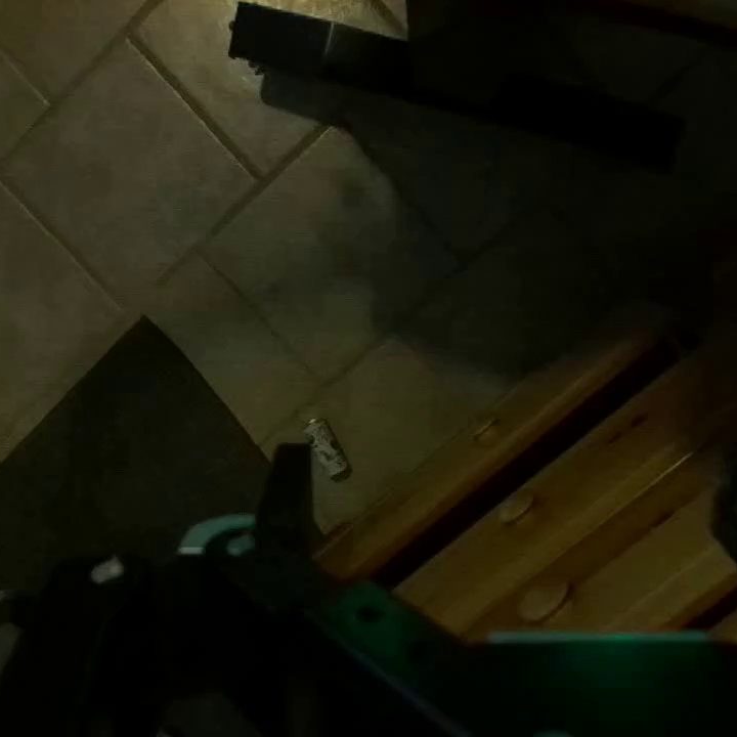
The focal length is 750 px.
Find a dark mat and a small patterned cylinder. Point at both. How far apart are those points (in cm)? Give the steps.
Dark mat: pixel (104, 470), depth ≈ 127.2 cm
Small patterned cylinder: pixel (327, 448), depth ≈ 122.9 cm
Gap in the image plane ≈ 38.1 cm
Depth gap = 127.2 - 122.9 = 4.3 cm
Straight-line distance = sqrt(gap in the image plane^2 + depth gap^2) = sqrt(38.1^2 + 4.3^2) = 38.3 cm
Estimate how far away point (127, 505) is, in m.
1.281
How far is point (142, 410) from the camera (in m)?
1.247
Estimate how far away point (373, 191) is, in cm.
115.8
